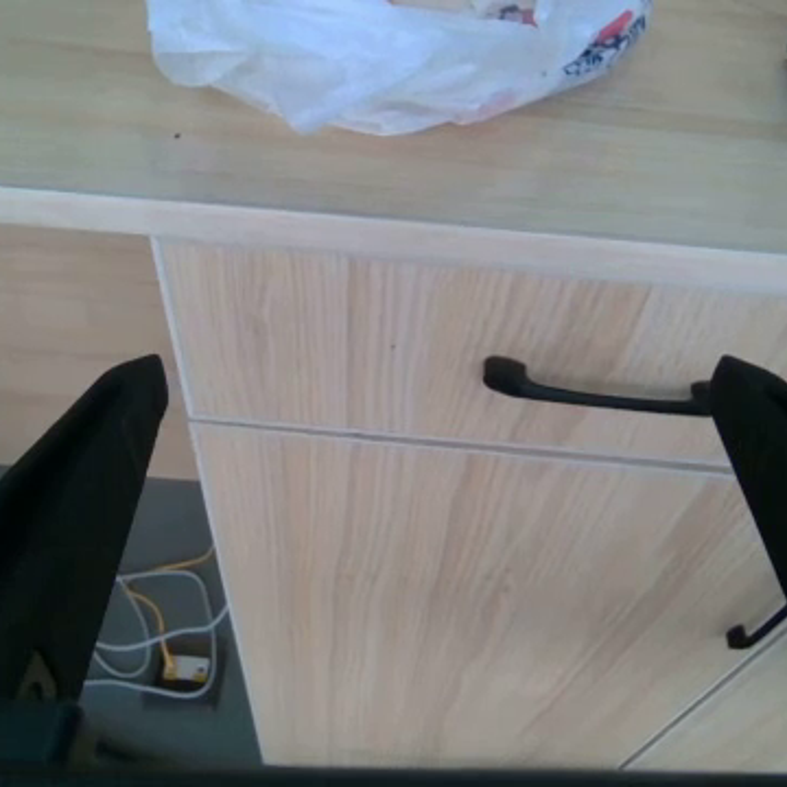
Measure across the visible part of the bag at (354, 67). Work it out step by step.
Real size ~ 20.7 cm
Edge pixels: (158, 67), (608, 67)
Apparent size = 608 - 158 = 450 px
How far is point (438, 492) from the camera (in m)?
0.440
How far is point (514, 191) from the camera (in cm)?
30.8
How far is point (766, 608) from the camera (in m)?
0.502
